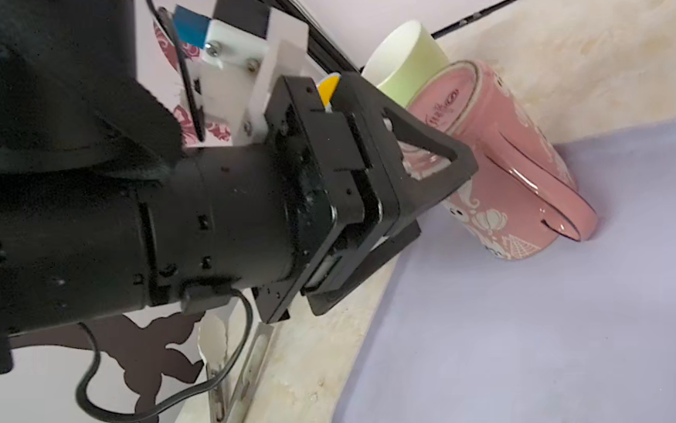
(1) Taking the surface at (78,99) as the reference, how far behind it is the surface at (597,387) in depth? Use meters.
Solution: About 0.10 m
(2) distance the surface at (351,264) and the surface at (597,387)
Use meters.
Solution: About 0.17 m
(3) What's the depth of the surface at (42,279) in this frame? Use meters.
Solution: About 0.19 m
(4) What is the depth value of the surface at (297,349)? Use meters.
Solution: About 0.59 m
